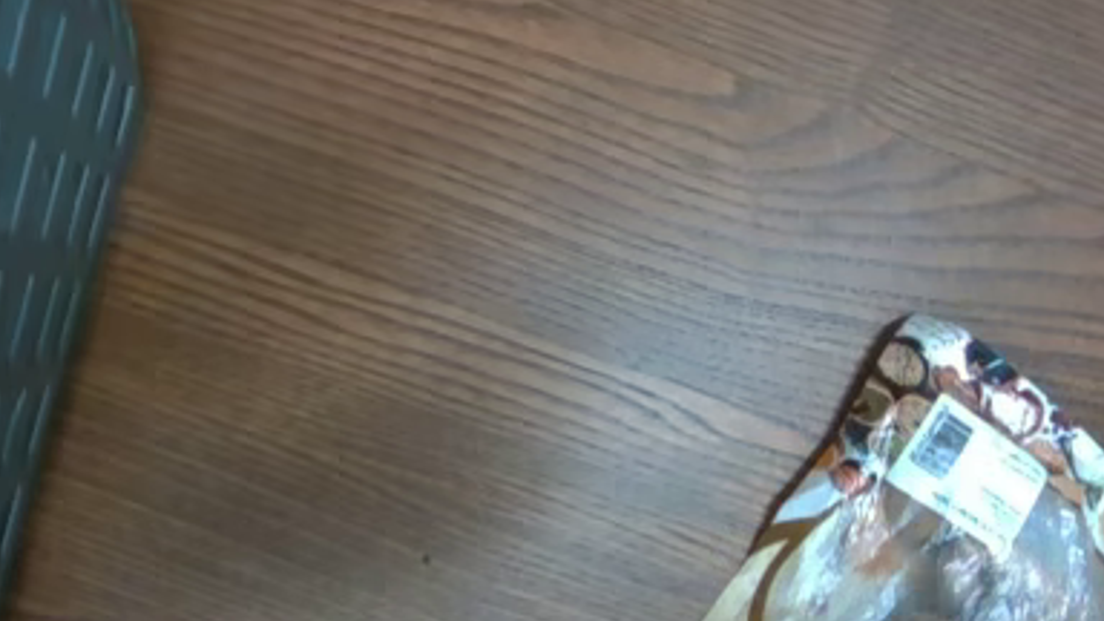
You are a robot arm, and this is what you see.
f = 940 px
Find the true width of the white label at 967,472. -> 5.0 cm
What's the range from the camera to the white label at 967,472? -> 34.6 cm
